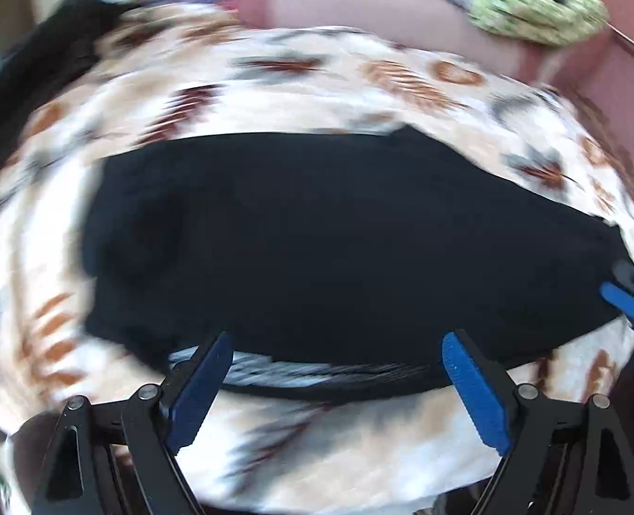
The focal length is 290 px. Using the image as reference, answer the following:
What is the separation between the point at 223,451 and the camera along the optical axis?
132 mm

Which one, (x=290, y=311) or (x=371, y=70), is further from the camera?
(x=371, y=70)

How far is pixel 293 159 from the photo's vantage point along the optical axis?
0.209 m

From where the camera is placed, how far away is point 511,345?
0.166 m

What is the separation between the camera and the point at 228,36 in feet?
1.325

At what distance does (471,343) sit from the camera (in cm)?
9.1

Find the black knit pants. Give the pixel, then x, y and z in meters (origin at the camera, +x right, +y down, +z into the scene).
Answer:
(340, 241), at (0.016, -0.011, 0.190)

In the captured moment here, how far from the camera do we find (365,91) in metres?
0.318

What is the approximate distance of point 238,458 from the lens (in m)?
0.131

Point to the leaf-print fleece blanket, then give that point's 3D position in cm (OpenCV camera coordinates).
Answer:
(350, 443), at (1.7, 10.7, 14.0)

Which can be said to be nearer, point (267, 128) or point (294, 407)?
point (294, 407)

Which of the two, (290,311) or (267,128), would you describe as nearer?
(290,311)

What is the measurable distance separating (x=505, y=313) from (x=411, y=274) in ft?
0.270

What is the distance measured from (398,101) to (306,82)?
0.120 meters

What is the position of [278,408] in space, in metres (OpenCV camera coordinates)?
(-0.023, 0.084, 0.145)

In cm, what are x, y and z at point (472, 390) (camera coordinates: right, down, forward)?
(5.0, 4.4, 7.7)

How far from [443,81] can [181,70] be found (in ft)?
1.330

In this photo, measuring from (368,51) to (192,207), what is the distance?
0.424 m

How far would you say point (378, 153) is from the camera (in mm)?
224
